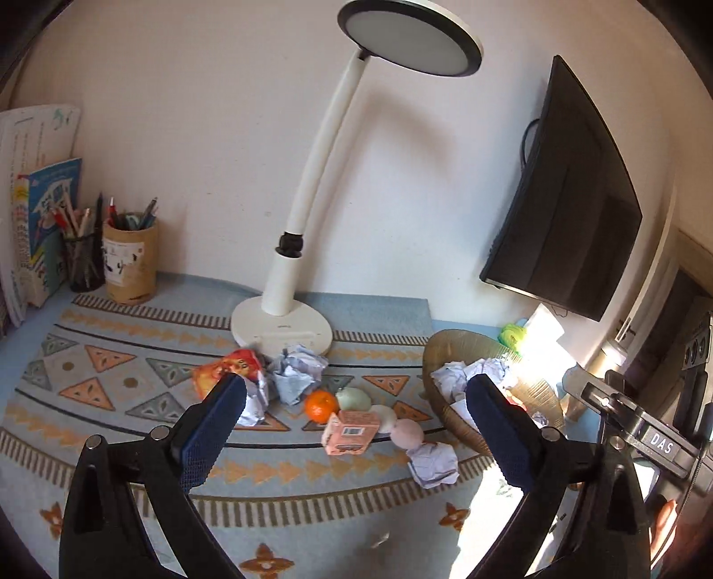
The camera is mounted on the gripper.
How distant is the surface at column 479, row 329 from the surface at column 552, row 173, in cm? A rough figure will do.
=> Just about 44cm.
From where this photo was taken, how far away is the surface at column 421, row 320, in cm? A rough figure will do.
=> About 57cm.
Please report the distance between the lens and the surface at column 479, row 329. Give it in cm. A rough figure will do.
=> Close to 68cm.
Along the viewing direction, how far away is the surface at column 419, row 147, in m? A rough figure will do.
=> I'd estimate 0.42m.
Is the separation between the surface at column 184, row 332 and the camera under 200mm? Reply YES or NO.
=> NO
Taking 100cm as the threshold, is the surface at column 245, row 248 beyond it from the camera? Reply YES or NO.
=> NO
